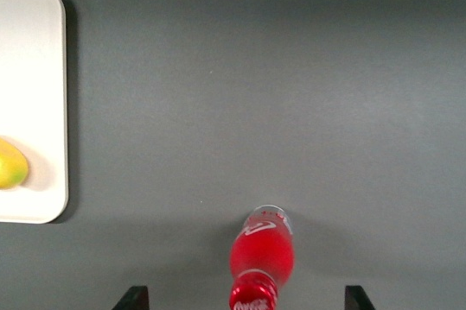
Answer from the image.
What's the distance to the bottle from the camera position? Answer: ~0.235 m.
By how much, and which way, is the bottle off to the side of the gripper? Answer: 0.007 m right.
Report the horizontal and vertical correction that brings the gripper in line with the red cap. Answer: 0.004 m right, 0.020 m down.
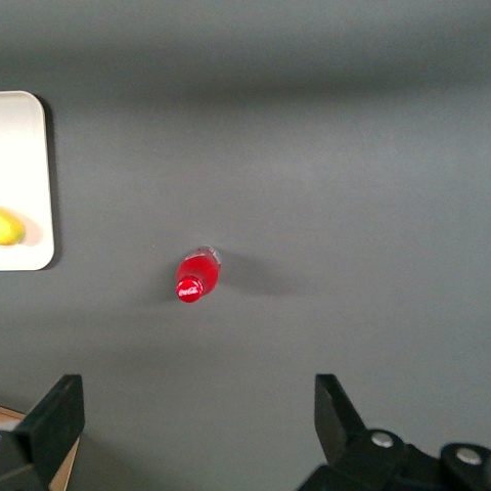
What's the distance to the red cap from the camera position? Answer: ~0.418 m.
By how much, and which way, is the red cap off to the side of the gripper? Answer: 0.024 m left.
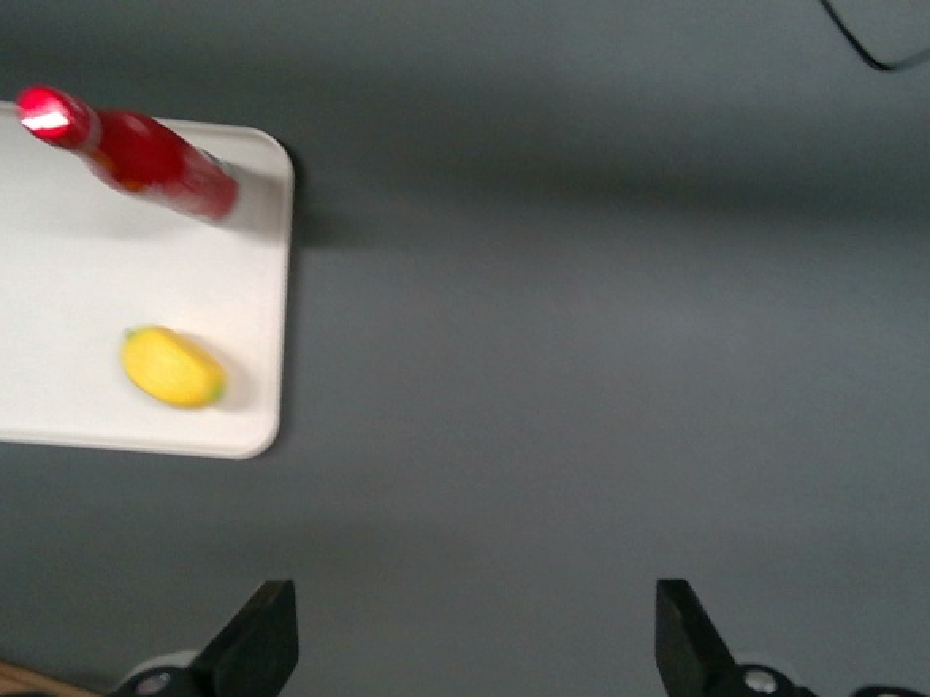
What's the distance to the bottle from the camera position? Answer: ~0.359 m.
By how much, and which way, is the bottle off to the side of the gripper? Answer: 0.212 m left.
